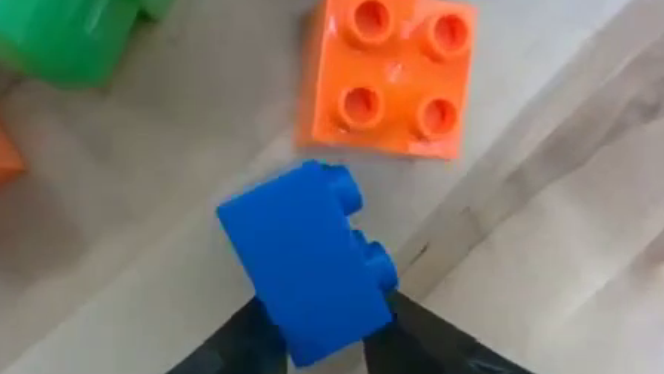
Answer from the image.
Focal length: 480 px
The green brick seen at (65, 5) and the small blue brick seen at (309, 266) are 6 cm apart.
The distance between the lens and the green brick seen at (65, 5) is 7 cm.
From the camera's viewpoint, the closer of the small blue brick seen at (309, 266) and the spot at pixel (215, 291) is the small blue brick seen at (309, 266).
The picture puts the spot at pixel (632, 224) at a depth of 14 cm.
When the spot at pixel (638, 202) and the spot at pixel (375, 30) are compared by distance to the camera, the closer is the spot at pixel (375, 30).
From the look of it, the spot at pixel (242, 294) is 11 cm from the camera.
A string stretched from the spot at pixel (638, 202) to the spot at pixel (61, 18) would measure 15 cm.
